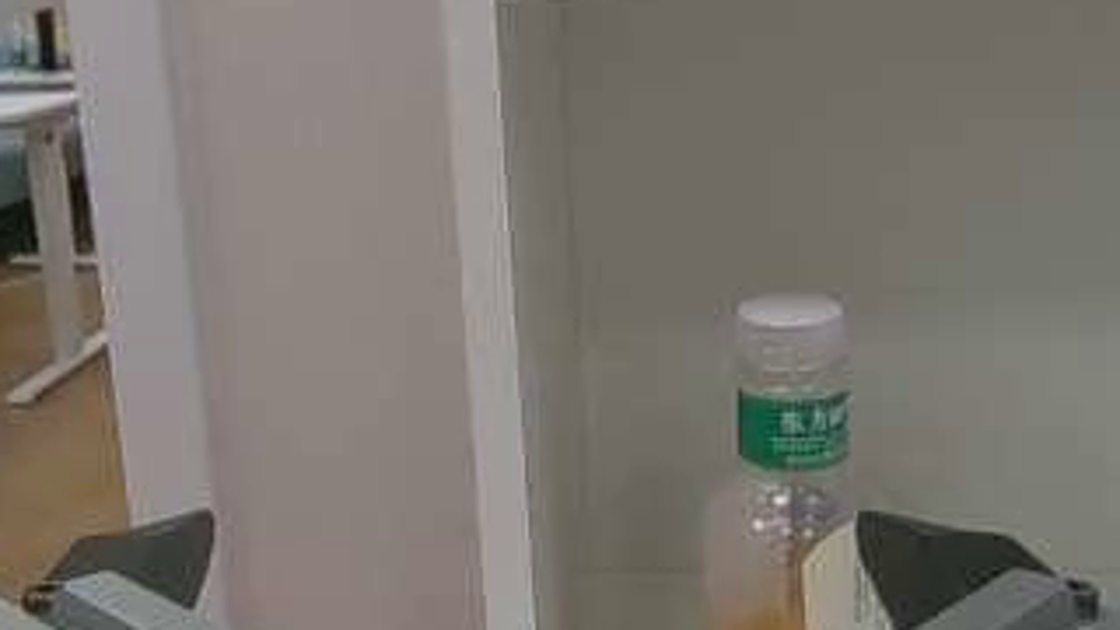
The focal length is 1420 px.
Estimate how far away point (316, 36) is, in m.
0.734
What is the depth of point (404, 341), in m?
0.767
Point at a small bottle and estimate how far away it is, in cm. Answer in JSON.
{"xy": [778, 509], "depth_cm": 50.9}
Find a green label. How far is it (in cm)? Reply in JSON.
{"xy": [785, 432], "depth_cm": 50.5}
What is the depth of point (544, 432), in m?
0.570
